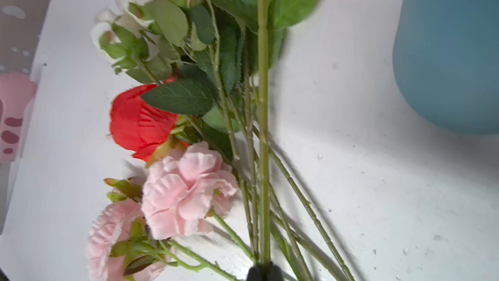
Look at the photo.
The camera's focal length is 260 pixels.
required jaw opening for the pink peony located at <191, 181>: 7.4 centimetres
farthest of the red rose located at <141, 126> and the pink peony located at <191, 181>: the red rose
